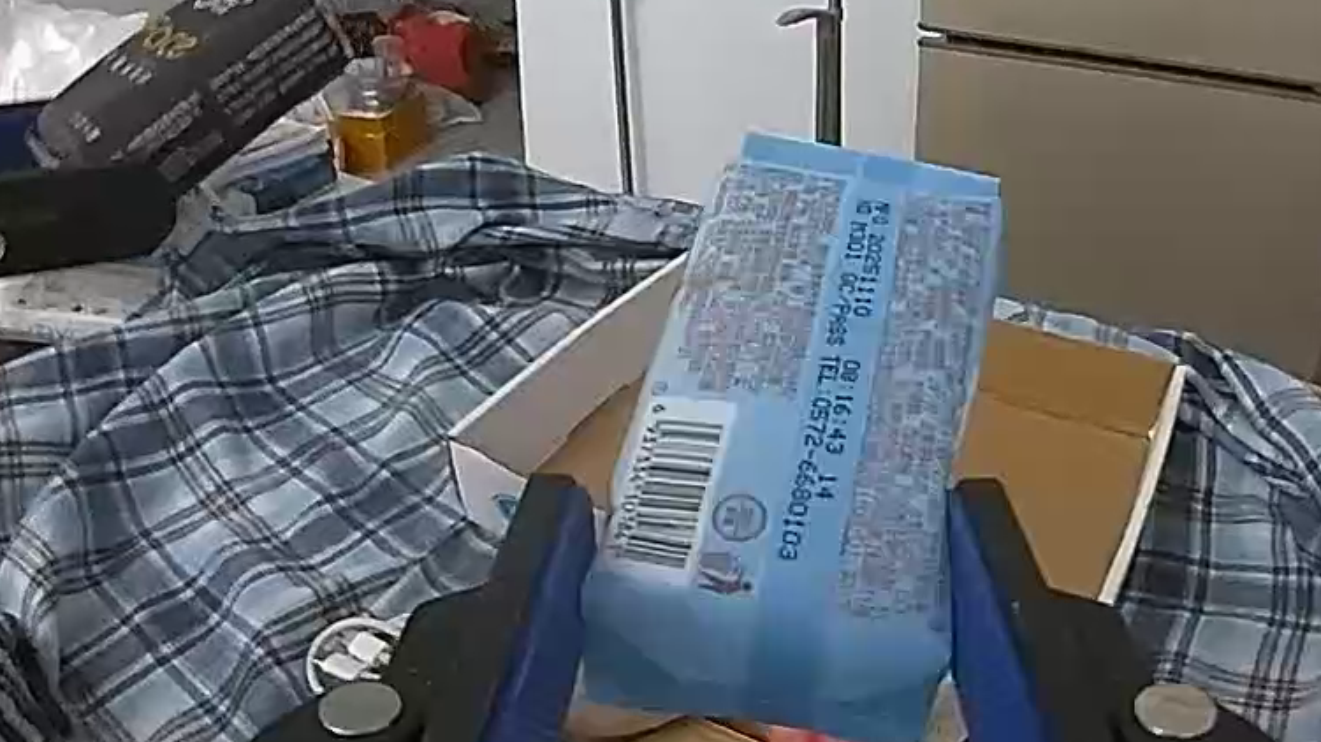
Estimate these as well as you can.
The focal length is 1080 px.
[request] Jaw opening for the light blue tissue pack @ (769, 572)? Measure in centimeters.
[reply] 3.8 cm
